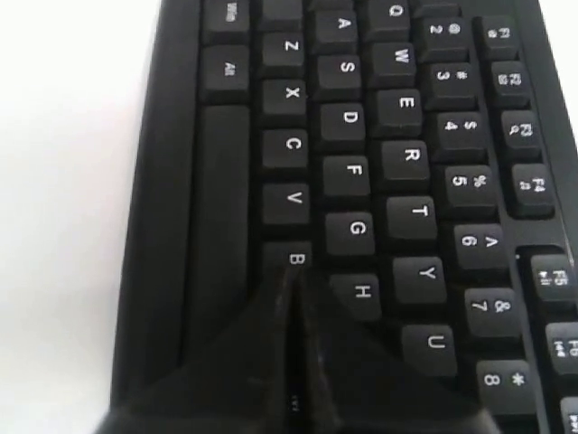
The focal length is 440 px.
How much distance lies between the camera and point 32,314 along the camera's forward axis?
140 millimetres

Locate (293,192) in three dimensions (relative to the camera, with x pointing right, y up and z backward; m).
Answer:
(0.001, 0.002, -0.137)

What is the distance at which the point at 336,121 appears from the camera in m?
0.145

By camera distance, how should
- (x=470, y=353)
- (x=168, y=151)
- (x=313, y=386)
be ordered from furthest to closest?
(x=168, y=151), (x=470, y=353), (x=313, y=386)

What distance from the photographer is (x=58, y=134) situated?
0.160 metres

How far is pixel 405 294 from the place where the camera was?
12.7 cm

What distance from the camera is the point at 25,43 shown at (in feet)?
0.565

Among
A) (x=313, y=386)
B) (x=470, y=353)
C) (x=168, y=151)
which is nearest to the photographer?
(x=313, y=386)

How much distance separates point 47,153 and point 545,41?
7.10 inches

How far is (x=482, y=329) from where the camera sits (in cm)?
12.3

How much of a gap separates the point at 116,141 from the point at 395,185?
98mm

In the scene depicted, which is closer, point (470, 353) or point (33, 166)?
point (470, 353)

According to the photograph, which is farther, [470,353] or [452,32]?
[452,32]

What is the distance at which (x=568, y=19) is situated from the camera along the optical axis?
0.178 meters

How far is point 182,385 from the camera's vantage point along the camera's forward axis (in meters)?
0.061

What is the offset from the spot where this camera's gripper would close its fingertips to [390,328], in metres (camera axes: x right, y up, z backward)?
(0.027, -0.002, -0.004)

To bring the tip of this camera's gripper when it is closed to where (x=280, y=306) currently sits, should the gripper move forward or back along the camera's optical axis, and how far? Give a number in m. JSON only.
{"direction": "back", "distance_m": 0.028}

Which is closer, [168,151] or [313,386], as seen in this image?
[313,386]

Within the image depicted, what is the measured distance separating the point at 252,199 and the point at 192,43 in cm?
6.3

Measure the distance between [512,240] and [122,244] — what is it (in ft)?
0.401

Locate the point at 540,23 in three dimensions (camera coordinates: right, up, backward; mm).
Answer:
(91, 63, -162)

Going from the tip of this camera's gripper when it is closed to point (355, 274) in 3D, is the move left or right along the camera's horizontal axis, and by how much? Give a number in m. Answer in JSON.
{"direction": "right", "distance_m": 0.018}

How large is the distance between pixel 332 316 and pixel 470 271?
0.060 m

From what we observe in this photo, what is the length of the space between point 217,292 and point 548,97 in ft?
0.414

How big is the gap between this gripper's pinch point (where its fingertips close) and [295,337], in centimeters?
1.9

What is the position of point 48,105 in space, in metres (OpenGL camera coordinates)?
(-0.087, 0.035, -0.164)

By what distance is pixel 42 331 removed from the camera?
139 mm
